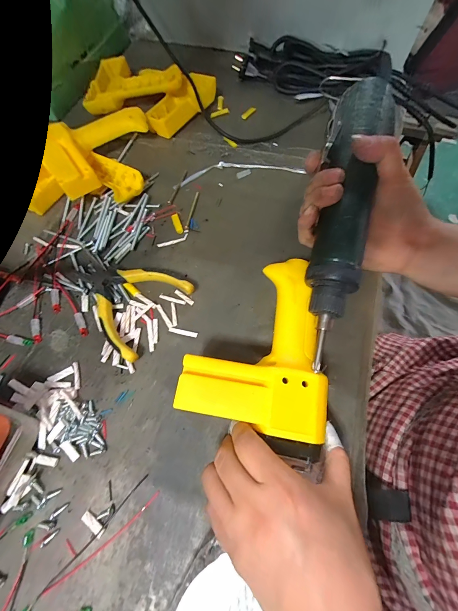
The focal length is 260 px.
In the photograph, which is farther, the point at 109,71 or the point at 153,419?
the point at 109,71

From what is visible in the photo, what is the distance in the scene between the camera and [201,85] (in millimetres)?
406

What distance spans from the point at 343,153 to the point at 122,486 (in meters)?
0.332

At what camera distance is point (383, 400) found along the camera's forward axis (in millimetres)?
319

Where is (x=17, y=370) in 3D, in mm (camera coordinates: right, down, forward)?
(-210, 65, 260)

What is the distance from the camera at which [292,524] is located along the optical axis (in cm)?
14.7

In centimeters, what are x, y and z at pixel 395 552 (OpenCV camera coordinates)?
(14.9, 22.1, 23.3)

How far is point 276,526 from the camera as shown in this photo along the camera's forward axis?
0.148m

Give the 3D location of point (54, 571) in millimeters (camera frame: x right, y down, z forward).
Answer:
(-134, 204, 201)

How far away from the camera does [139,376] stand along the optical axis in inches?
10.05

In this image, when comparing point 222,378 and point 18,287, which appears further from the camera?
point 18,287

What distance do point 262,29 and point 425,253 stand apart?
0.666 metres

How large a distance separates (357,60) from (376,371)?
47.4cm

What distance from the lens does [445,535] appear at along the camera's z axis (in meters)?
0.185

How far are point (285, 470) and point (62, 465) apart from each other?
195 mm

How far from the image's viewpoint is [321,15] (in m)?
0.476

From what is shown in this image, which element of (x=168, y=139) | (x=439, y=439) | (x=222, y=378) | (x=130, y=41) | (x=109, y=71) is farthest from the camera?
(x=130, y=41)

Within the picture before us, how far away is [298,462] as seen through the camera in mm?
180

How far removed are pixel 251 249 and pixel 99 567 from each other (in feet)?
1.038

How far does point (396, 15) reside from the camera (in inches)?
19.06

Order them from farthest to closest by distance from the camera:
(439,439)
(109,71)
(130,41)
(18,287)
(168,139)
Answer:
(130,41), (109,71), (168,139), (18,287), (439,439)

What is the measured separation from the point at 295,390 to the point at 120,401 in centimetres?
16.2

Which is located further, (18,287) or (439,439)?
(18,287)
